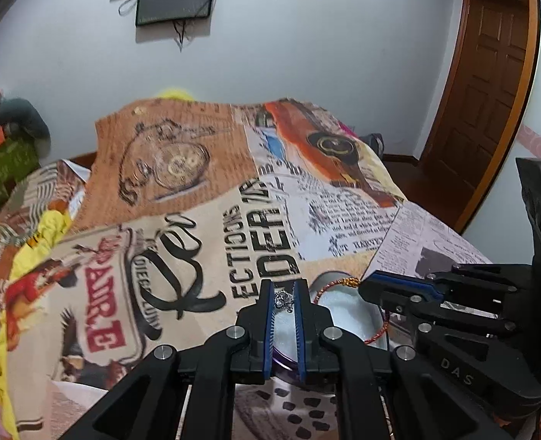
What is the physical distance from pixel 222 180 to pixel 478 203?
1230 millimetres

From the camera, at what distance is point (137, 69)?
96.6cm

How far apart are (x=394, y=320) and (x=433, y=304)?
0.09m

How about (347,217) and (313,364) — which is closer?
(313,364)

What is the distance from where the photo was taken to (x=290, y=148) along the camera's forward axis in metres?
0.60

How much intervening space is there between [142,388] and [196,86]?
144.0 cm

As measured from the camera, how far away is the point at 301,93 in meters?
1.36

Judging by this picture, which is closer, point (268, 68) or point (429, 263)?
point (429, 263)

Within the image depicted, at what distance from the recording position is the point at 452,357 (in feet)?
0.20

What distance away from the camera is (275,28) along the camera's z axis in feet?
3.38

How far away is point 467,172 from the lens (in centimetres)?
139.2

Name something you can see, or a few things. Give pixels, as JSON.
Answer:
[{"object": "bracelet", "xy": [325, 289]}, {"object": "wooden door", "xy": [488, 76]}]

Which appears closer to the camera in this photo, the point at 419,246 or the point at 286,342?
the point at 286,342

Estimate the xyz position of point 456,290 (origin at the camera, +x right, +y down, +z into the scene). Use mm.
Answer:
(122, 46, 115)

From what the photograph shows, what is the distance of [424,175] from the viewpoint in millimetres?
1871

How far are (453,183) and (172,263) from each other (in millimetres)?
2143

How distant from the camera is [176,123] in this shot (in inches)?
20.67

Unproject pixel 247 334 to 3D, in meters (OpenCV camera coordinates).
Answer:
(-0.009, 0.041, 0.078)
